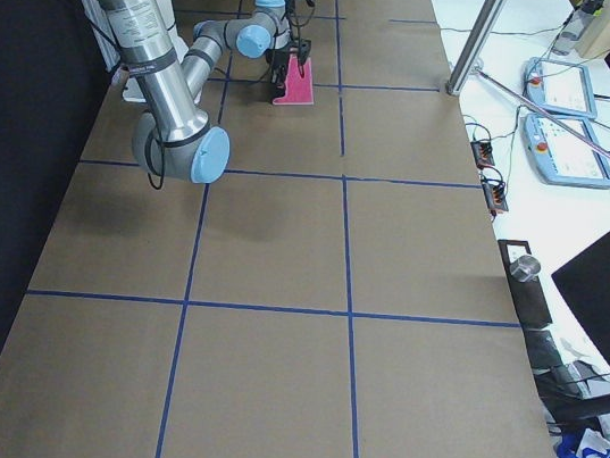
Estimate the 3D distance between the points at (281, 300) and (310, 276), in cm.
9.9
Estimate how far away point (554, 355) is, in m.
1.023
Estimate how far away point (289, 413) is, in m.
0.887
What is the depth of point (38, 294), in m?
1.031
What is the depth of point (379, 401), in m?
0.899
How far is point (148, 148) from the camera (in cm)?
87.2
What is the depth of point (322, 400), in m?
0.902
